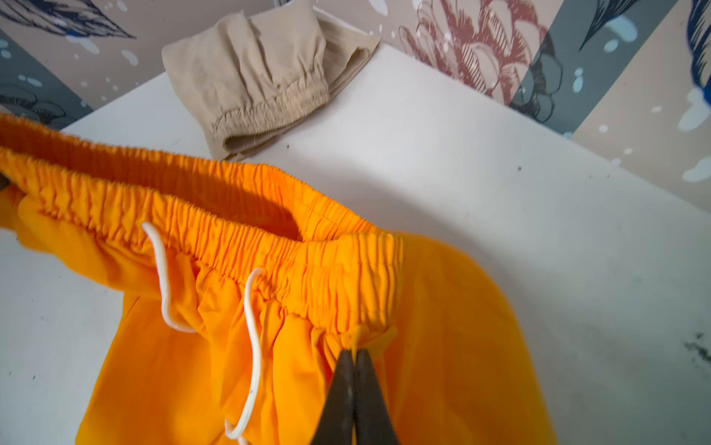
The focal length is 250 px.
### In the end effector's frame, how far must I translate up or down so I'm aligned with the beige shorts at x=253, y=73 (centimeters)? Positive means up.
10.0

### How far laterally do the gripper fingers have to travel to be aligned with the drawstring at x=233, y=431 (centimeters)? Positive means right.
-7.4

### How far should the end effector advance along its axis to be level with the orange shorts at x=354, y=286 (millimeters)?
34

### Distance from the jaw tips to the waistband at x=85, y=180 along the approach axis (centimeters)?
7.7

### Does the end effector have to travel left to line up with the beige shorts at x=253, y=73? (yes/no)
Yes

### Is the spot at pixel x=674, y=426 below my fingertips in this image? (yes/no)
Yes

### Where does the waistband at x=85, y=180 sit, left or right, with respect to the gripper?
left

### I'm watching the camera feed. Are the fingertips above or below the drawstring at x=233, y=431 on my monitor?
Above

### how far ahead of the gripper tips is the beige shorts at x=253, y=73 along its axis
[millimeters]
339

